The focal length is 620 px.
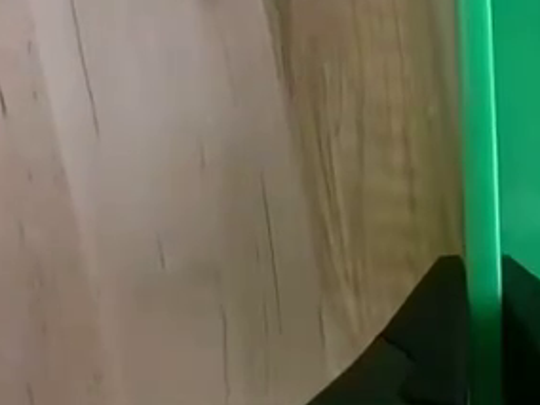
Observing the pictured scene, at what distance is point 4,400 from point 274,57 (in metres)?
0.080

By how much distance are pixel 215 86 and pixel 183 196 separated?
0.89 inches

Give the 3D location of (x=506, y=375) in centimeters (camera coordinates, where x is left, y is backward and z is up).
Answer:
(-3.1, -7.8, -2.3)

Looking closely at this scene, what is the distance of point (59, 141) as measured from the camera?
0.126 meters

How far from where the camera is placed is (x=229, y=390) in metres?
0.128

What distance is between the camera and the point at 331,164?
0.425 ft

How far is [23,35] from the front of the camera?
4.96 inches

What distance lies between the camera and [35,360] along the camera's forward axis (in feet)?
0.416

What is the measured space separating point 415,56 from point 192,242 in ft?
0.198

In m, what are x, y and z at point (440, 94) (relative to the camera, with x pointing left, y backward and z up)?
(-0.037, -0.131, 0.024)

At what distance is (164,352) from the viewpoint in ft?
0.418

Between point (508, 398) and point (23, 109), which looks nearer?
point (508, 398)

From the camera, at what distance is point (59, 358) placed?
12.7cm

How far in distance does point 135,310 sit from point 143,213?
0.018 metres

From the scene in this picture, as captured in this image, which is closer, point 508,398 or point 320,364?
point 508,398

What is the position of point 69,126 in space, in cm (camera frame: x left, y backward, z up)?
(3.6, -12.6, 1.4)

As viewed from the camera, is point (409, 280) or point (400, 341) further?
point (409, 280)

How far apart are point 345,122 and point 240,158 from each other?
0.074ft

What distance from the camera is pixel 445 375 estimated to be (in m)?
0.063

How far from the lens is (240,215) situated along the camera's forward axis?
0.128m
